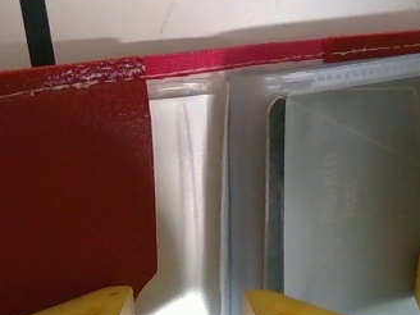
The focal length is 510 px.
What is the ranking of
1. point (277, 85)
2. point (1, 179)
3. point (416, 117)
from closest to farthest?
point (1, 179), point (277, 85), point (416, 117)

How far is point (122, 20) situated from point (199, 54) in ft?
0.048

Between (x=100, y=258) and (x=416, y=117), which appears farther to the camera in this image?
(x=416, y=117)

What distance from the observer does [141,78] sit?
8.2 centimetres

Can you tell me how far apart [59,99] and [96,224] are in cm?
2.2

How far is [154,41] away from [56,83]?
0.023 metres

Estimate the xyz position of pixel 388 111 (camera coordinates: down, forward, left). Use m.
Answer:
(-0.010, 0.111, -0.038)

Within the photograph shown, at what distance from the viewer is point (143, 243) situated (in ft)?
0.297

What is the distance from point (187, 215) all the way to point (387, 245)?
52 millimetres

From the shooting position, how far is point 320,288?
0.371 ft

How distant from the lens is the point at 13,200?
0.075 metres

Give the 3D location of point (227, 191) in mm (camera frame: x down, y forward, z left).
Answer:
(6, 99, -3)

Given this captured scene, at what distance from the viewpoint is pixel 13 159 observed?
0.073 meters

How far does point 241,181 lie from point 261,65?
0.022 meters

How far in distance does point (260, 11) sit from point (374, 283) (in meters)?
0.069

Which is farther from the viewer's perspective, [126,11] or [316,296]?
[316,296]

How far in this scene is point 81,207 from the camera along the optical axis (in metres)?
0.081

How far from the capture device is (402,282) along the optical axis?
12.9 centimetres

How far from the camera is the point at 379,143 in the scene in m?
0.112

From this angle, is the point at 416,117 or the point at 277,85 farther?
the point at 416,117

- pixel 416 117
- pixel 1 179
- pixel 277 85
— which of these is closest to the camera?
pixel 1 179

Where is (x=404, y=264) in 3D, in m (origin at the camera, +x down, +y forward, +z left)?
(0.026, 0.127, -0.047)

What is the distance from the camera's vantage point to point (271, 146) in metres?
0.097
